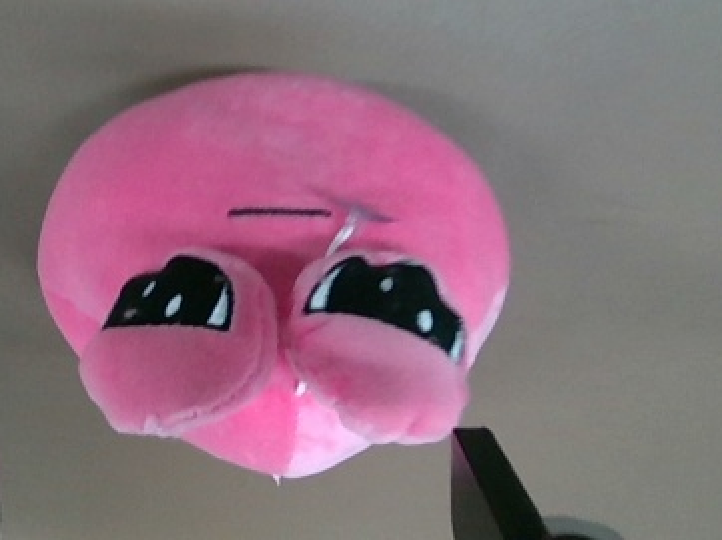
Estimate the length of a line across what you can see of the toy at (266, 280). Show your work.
Real size ≈ 14.4 cm
Edge pixels: (217, 455), (325, 78)
Size in pixels = √((325 − 217)² + (455 − 78)²) = 392 px
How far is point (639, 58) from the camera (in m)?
0.356
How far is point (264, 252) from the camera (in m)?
0.242
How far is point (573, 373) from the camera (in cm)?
39.7
